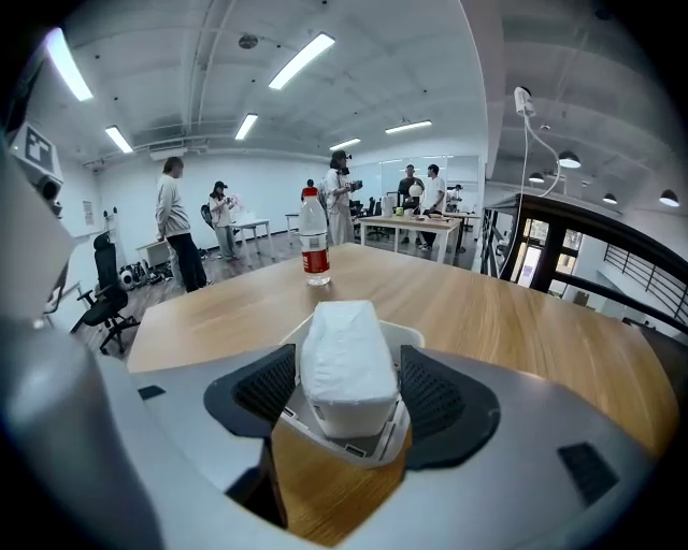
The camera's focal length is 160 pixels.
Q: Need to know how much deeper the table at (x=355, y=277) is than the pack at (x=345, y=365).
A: 33.4 cm
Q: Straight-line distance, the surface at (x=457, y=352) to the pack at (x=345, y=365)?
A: 19.9 cm
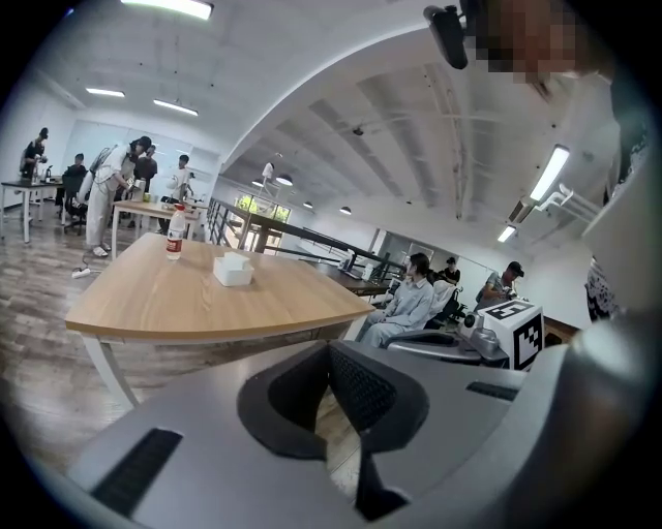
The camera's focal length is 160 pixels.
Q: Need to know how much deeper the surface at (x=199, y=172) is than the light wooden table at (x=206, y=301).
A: 311.8 cm
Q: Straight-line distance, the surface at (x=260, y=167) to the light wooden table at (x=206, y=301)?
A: 706.6 cm
